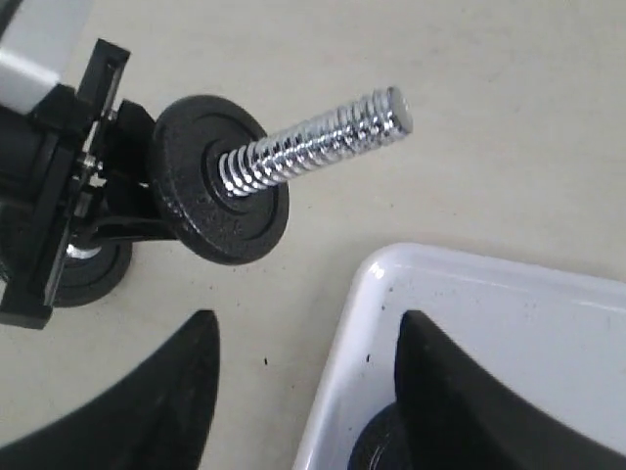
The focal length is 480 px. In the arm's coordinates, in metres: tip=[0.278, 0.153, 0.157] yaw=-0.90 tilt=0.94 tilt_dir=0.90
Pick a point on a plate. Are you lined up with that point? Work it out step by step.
Plate: pixel (376, 445)
Spot straight below the gripper: (392, 428)
Gap right in the image ≈ -0.008 m
Gap up in the image ≈ -0.007 m
Image right, in the arm's axes = (cos(yaw), sin(yaw)) = (cos(-0.90), sin(-0.90)) = (0.622, -0.783)
Image up, in the arm's axes = (-sin(yaw), cos(yaw)) = (0.783, 0.622)
Move = gap right · image right + gap up · image up = -0.008 · (0.622, -0.783) + (-0.007) · (0.783, 0.622) = (-0.010, 0.002) m
Goal = tip + move = (0.278, 0.153) + (-0.010, 0.002) = (0.268, 0.155) m
Length of the move = √((-0.010)² + 0.002²) = 0.010 m
Lined up (within 0.02 m)? 0.010 < 0.02, so yes
